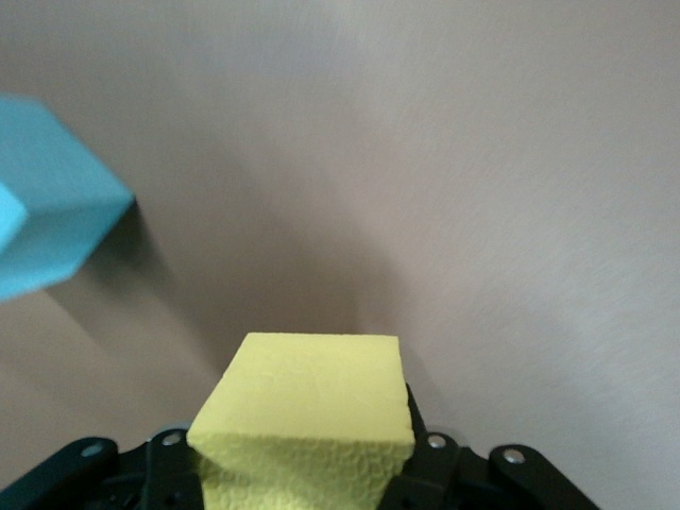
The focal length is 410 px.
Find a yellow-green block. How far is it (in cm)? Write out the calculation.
Position in the image: (303, 425)
Opposite edges: (194, 421), (410, 421)
Span in the image = 410 - 194 = 216 px
Real span ≈ 5.9 cm
Depth = focal length · real span / span in the image = 410 · 5.9 / 216 = 11.2 cm
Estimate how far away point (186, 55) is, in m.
0.178
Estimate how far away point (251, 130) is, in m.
0.181
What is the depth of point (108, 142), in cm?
19.2
